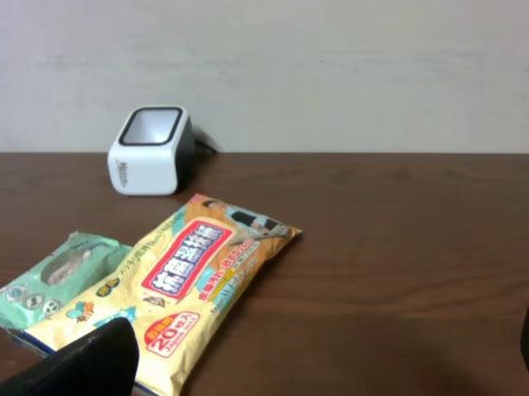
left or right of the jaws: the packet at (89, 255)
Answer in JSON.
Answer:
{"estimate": "left"}
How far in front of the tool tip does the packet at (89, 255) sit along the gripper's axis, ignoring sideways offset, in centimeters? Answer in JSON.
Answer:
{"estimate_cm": 20.9}
